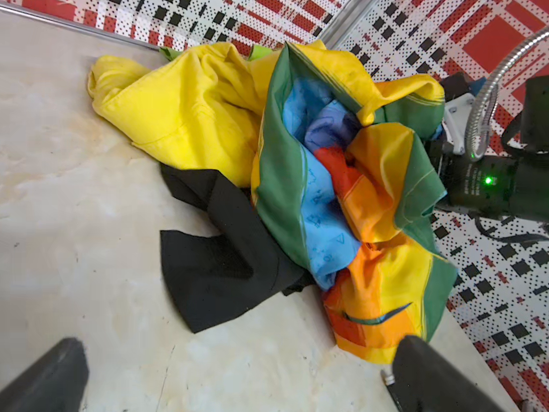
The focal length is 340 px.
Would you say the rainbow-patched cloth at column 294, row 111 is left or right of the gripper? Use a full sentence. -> In this image, the rainbow-patched cloth sits on the gripper's right.
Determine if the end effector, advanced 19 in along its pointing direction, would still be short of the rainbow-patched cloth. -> no
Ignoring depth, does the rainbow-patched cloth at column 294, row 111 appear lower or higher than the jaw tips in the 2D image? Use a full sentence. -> The rainbow-patched cloth at column 294, row 111 is higher in the 2D image.
